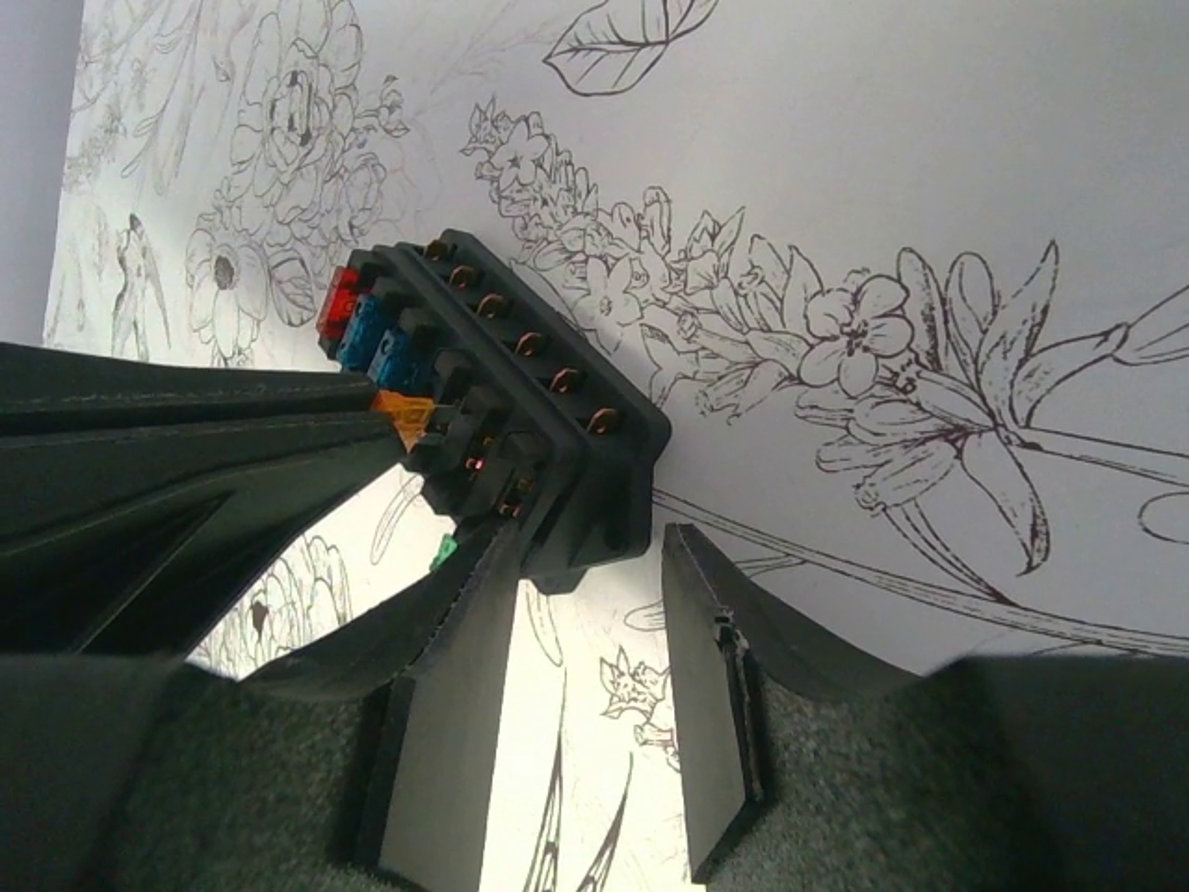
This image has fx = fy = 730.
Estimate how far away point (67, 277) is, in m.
0.521
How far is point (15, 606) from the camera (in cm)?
11.4
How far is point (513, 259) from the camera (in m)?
0.195
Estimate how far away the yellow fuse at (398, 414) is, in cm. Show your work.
Actual span: about 1.2 cm
Edge pixels: (372, 404), (423, 425)
Apparent span = sqrt((423 - 372)^2 + (425 - 404)^2) = 55 px
Depth = focal length * actual span / apparent span = 730 * 1.2 / 55 = 15.9 cm
